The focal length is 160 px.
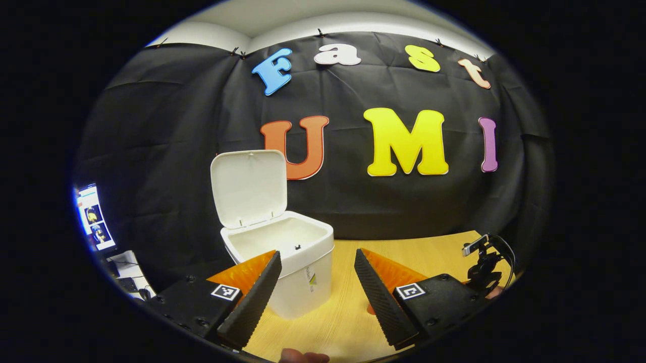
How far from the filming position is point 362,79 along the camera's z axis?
0.519m

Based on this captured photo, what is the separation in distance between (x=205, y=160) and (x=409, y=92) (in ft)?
3.188

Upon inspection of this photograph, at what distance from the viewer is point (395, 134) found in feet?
1.704

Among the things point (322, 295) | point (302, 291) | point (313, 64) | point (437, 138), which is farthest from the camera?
point (313, 64)

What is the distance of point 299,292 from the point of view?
24.7cm

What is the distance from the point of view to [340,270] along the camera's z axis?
486mm

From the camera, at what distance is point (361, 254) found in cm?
12.9

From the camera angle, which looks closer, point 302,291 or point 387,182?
point 302,291

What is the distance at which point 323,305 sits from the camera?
0.333m

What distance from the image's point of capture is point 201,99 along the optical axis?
1.726ft

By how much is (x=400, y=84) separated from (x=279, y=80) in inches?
21.30

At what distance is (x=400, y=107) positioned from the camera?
1.647 feet

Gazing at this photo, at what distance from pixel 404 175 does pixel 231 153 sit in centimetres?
54.7

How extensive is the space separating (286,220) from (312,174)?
0.920 feet

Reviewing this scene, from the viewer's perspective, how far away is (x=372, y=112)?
52.8 cm

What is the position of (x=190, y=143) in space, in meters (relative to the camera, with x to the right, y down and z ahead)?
(-0.624, -0.222, 0.543)

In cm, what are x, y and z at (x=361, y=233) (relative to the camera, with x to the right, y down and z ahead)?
(16.6, 23.5, 65.8)

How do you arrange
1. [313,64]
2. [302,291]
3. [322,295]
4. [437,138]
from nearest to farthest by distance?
1. [302,291]
2. [322,295]
3. [437,138]
4. [313,64]

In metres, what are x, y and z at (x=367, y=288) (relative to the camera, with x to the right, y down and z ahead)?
(0.034, 0.089, 0.095)

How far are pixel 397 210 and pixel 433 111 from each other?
485mm

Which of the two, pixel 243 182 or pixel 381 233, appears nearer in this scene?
pixel 243 182

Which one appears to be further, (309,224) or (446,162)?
(446,162)

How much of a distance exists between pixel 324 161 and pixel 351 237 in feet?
1.287
